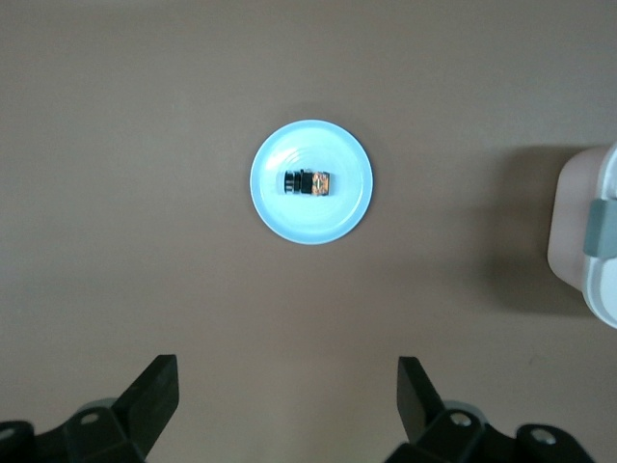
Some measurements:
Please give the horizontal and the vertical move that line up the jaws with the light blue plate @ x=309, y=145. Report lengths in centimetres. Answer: right 0.7 centimetres; up 16.3 centimetres
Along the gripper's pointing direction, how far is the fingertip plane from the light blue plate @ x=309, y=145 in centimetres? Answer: about 41.4 centimetres
